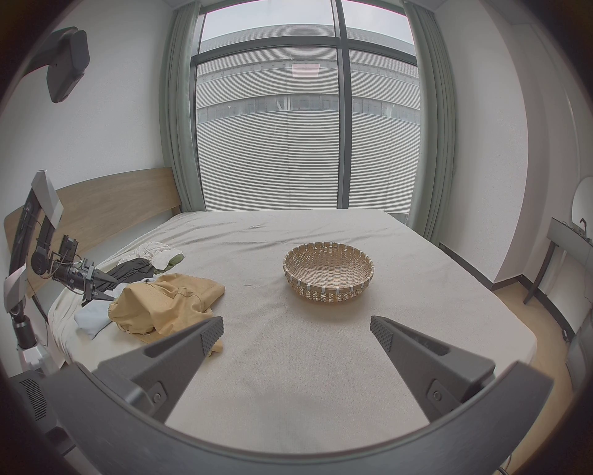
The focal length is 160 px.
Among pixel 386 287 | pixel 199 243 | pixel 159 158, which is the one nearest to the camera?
pixel 386 287

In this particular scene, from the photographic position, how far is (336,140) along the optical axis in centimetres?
129.1

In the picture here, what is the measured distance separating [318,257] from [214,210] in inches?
53.18

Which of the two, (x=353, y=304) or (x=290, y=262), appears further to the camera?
(x=290, y=262)

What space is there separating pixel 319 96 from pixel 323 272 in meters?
1.499

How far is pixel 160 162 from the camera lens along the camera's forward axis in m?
1.158

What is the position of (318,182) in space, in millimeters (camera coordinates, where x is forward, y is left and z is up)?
(1443, -208, 514)

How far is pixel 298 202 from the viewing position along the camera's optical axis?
1.507 metres

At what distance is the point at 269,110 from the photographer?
118.7cm

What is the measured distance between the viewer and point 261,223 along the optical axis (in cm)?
105.9

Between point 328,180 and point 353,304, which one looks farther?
point 328,180

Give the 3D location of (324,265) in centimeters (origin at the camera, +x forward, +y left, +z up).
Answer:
(58.2, -10.5, -10.1)

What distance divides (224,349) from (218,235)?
0.701 m

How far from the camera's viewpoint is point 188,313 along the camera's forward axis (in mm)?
306

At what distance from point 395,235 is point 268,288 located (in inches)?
30.15

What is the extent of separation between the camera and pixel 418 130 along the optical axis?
1.067m

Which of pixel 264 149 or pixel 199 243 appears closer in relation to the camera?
pixel 199 243

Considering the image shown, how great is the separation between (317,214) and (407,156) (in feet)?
3.317

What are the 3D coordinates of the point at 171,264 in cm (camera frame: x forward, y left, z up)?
(60.0, 55.3, -11.8)

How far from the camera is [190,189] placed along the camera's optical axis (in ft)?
4.362

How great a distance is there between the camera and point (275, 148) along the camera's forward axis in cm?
132.5

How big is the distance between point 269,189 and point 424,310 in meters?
1.428

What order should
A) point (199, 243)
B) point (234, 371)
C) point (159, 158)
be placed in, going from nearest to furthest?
point (234, 371), point (199, 243), point (159, 158)
